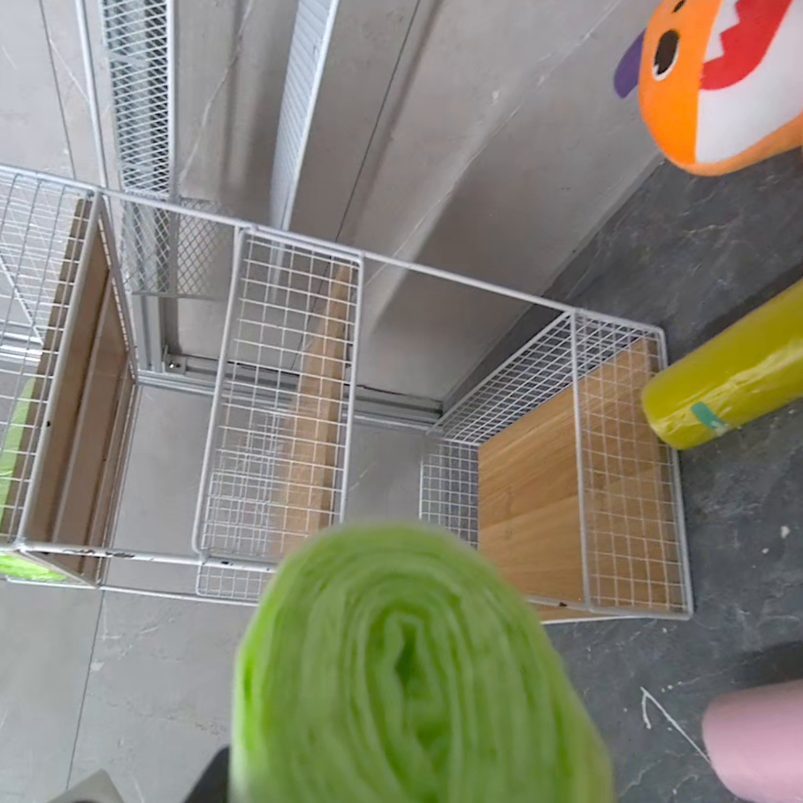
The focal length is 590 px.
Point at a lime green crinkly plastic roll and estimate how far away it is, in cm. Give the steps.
Location: (386, 643)
Endpoints: (233, 743), (601, 743)
Span in pixels = 601 - 233 = 368 px
Physical span ≈ 4.3 cm
Distance = focal length · physical span / span in pixels = 590 · 4.3 / 368 = 6.9 cm
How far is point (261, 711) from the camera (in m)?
0.07
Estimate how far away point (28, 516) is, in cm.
28.8
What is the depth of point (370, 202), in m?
0.57
